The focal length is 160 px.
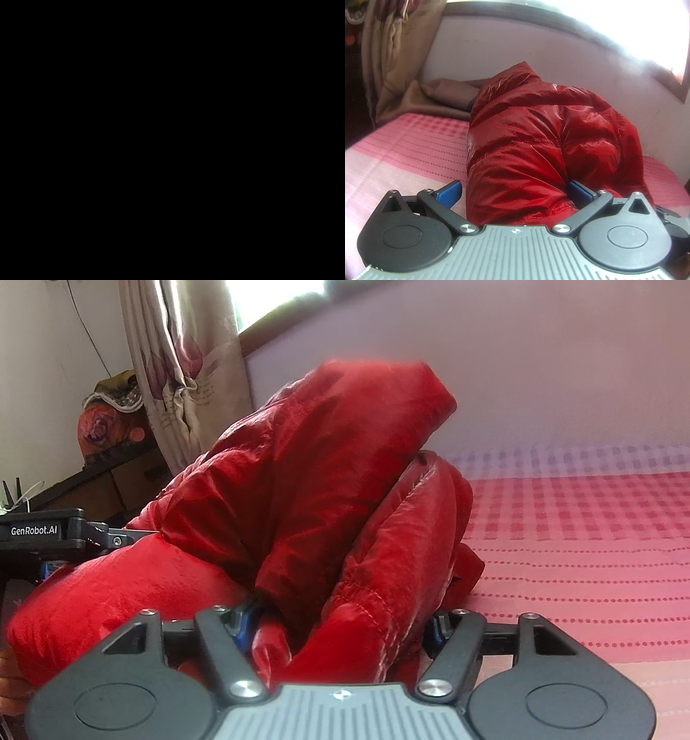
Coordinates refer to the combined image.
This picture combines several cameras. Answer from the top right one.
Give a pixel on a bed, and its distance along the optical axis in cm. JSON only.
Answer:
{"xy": [409, 146], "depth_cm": 31.6}

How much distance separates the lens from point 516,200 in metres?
0.122

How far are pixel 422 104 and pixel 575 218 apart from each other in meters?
0.521

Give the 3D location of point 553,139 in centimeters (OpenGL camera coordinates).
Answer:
(3.6, 0.5, -16.8)

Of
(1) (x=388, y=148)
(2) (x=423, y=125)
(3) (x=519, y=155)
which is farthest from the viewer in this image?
(2) (x=423, y=125)

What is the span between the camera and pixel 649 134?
47.4 centimetres

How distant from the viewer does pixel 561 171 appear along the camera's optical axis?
0.156m

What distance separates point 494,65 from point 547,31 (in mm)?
200

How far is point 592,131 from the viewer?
0.172 metres

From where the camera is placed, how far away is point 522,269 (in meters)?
0.040

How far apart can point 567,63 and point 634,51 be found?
10.20 inches

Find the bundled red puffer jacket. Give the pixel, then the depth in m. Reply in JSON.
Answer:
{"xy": [539, 140], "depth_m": 0.163}

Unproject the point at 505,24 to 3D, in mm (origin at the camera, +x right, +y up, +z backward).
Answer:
(-41, 378, -402)

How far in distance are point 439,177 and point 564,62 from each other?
1.486 feet

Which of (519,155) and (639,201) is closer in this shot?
(639,201)

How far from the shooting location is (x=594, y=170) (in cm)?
15.8

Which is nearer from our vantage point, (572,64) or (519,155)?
(519,155)

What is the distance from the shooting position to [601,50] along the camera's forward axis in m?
0.392

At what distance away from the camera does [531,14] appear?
1.239 ft
